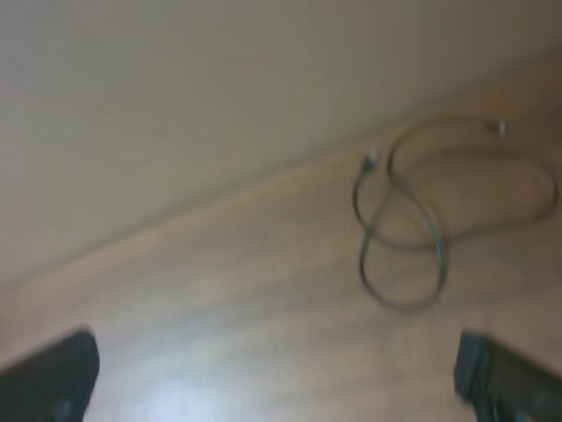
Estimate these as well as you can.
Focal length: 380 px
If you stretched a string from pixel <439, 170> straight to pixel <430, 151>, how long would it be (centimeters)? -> 3.5 centimetres
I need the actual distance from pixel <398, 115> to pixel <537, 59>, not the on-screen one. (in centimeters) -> 19.6 centimetres
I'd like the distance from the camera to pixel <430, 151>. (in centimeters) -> 50.9 centimetres
